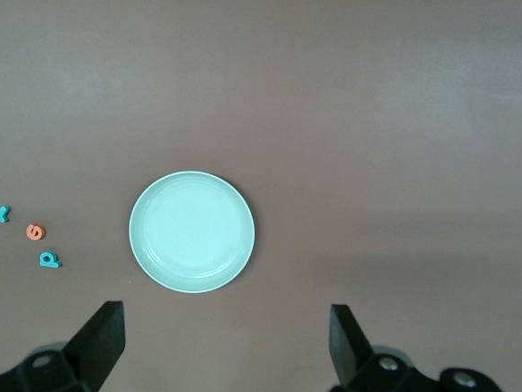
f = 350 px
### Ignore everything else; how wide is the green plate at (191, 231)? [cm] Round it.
Somewhere near 20 cm.

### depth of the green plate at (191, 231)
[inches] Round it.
Approximately 23 in.

